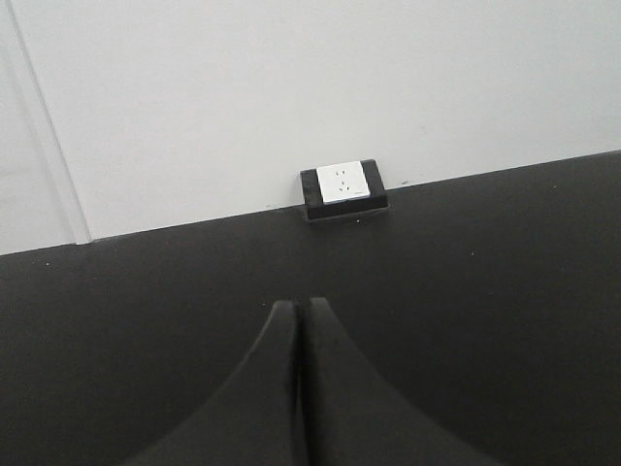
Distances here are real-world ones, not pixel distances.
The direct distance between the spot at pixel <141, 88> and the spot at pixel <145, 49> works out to 2.6 in.
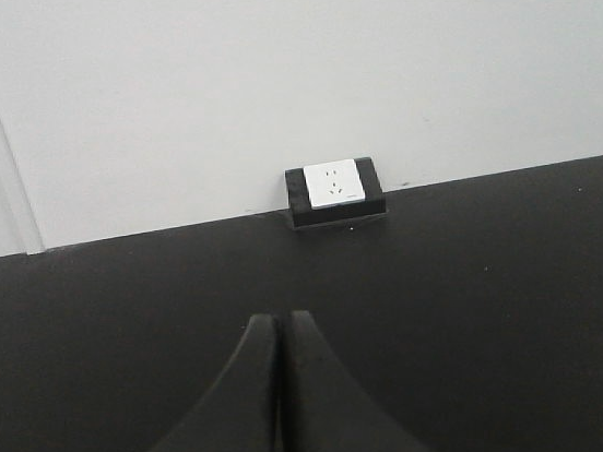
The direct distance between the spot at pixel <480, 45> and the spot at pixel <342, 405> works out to 34.0 in.
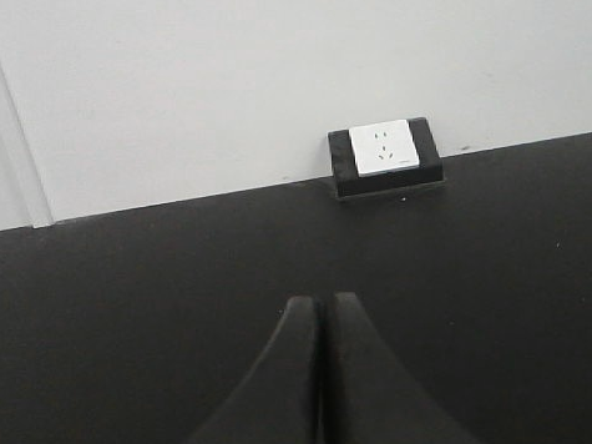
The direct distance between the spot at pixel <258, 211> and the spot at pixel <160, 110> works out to 7.9 in.
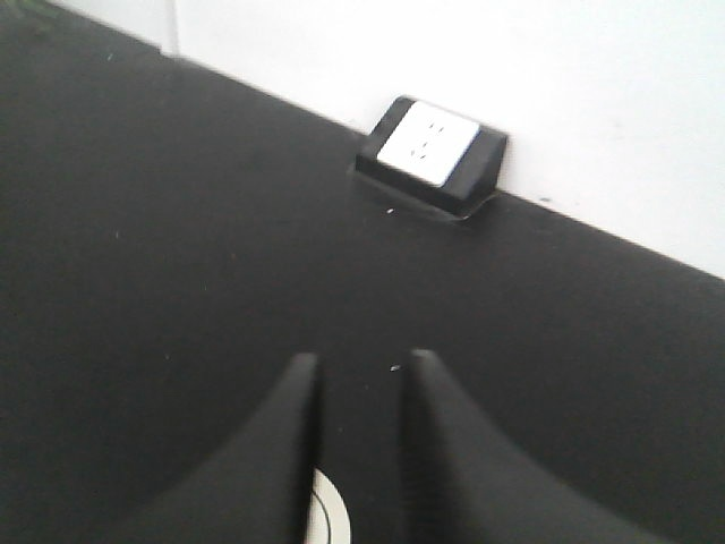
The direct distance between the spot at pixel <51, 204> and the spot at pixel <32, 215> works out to 0.9 in.
